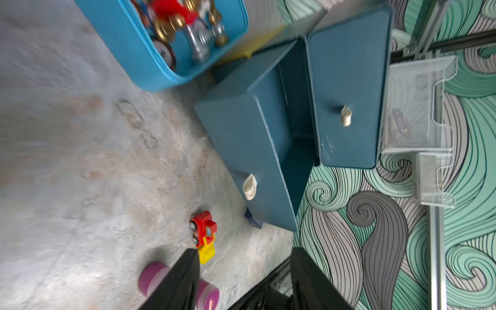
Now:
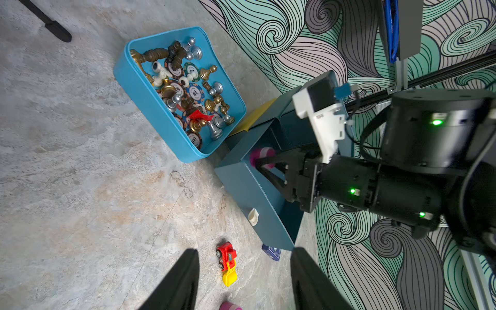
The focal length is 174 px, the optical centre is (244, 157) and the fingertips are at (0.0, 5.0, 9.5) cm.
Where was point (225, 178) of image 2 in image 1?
[212, 123]
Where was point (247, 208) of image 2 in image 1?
[242, 173]
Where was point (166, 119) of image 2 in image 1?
out of view
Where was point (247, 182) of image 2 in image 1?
[253, 133]
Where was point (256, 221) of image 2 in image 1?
[253, 194]
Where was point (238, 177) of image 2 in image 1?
[239, 122]
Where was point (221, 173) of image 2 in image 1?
[207, 113]
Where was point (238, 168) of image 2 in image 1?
[241, 105]
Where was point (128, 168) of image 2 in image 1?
[10, 74]
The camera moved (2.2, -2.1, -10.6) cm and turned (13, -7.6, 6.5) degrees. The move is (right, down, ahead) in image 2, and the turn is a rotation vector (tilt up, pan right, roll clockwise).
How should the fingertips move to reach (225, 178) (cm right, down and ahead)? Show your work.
Match in image 1: (212, 123)
Lens distortion: small, but non-square pixels can throw off triangulation
Depth by eye: about 28.2 cm
Right of the camera: about -3.1 cm
Down from the camera: about 3.2 cm
From the fingertips = (right, down, depth) - fingertips = (-3.1, 3.2, 28.2) - (0.0, 5.0, 9.5) = (-3.1, -1.8, 18.7) cm
Would the fingertips close on that exact spot? no
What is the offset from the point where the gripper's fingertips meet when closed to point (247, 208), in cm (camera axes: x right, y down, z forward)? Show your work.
Match in image 1: (242, 173)
Lens distortion: small
With the camera's turn undone = (242, 173) rotated by (-13, 7.6, -6.5) degrees = (270, 213)
Parallax in x = 270 - 247 = 23 px
Pixels from centre = 270 - 244 = 26 px
Depth = (focal length * move right - pixels from centre * move ahead) / parallax = (174 * 2.2 - 26 * (-10.6)) / 23 = (382.8 - (-275.6)) / 23 = 658.4 / 23 = 28.6 cm
Right of the camera: about 0.5 cm
Down from the camera: about 7.8 cm
From the fingertips = (right, down, depth) - fingertips = (0.5, 7.8, 28.6) - (0.0, 5.0, 9.5) = (0.5, 2.8, 19.1) cm
Would the fingertips close on that exact spot? no
